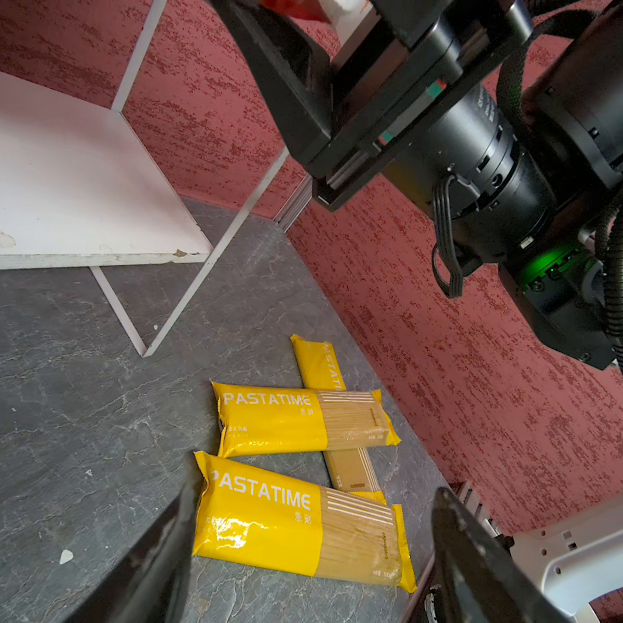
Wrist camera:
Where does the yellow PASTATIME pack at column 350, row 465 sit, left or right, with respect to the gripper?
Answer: right
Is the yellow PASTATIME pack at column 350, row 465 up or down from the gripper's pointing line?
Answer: down
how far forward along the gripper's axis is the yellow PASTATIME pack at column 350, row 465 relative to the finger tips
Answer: 29.0 cm
